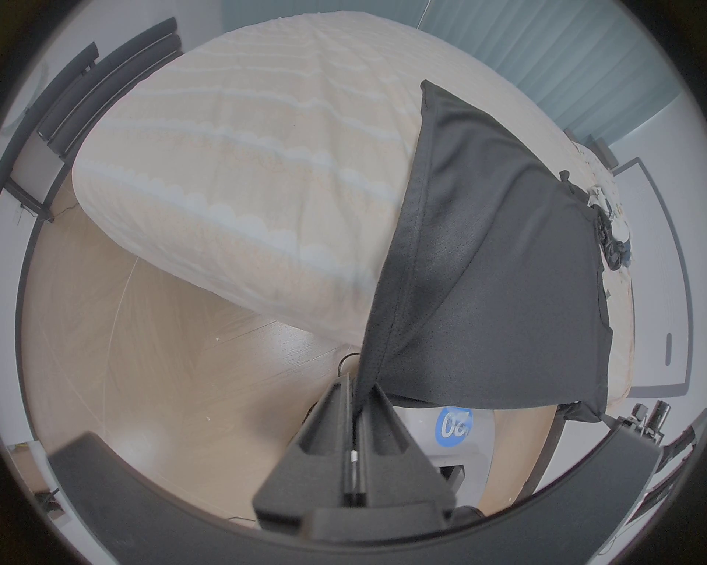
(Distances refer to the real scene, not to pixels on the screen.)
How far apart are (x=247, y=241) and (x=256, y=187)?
0.139 ft

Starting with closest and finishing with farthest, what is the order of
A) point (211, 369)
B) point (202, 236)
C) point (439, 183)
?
point (202, 236) → point (439, 183) → point (211, 369)

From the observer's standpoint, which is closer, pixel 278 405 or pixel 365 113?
pixel 365 113

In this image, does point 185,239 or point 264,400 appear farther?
point 264,400

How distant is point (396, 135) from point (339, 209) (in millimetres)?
123

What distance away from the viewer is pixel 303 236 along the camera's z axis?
0.434 ft

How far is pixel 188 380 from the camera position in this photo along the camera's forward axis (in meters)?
0.409

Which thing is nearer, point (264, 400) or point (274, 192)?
point (274, 192)

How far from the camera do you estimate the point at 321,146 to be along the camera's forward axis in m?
0.146

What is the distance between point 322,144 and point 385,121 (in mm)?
90

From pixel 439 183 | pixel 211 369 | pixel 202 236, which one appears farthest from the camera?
pixel 211 369

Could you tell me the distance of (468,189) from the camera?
157 mm

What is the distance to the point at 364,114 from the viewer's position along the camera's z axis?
17.0 cm

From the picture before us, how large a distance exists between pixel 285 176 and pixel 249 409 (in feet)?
1.933

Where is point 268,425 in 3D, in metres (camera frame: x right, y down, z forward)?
(-0.241, 0.408, 0.440)

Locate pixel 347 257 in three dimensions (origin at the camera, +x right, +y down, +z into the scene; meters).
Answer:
(-0.004, -0.018, 0.137)

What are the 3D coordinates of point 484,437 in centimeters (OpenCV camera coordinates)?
(29.4, 34.8, 29.8)

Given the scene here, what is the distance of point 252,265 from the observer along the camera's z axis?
0.138 meters

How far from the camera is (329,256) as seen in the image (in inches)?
5.31

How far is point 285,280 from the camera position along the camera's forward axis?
141 mm

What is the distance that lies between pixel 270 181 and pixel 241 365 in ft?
1.694

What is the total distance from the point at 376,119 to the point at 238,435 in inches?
29.93

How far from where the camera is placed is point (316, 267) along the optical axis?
0.135 meters
